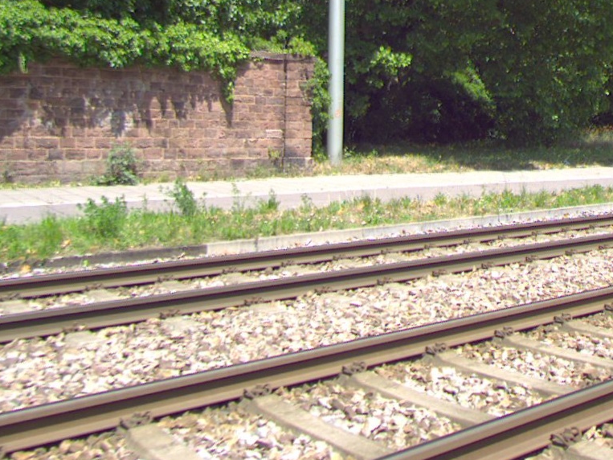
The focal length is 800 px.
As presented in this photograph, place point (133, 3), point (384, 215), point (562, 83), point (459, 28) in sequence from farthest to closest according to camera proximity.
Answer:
point (562, 83) > point (459, 28) > point (133, 3) > point (384, 215)

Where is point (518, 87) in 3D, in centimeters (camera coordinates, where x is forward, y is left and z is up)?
(2217, -611, 392)

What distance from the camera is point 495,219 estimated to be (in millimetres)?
11299

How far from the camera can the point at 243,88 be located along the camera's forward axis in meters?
15.1

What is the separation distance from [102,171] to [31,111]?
4.83ft

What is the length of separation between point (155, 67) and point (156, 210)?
15.6 feet

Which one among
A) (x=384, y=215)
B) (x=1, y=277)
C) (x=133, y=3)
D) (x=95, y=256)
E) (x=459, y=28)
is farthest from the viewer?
(x=459, y=28)

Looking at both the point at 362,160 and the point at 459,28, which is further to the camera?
the point at 459,28

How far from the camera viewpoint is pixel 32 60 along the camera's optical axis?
43.1ft

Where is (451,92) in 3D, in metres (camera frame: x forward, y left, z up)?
(40.08, -7.51, 6.73)

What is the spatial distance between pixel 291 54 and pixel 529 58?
42.0ft

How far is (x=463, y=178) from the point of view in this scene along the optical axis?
15.9 meters

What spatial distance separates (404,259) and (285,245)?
4.95 ft

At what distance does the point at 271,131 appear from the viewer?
1564 centimetres

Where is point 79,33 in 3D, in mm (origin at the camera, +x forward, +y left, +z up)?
(13081, 3622, 3056)

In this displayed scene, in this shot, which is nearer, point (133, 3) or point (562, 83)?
point (133, 3)

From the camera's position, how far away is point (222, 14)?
1554cm

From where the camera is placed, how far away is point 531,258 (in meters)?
7.81

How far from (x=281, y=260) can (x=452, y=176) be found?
9.08 meters

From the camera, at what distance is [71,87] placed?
13596 millimetres

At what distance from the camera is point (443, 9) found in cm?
2179

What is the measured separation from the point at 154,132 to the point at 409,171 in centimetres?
573

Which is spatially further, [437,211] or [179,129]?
[179,129]
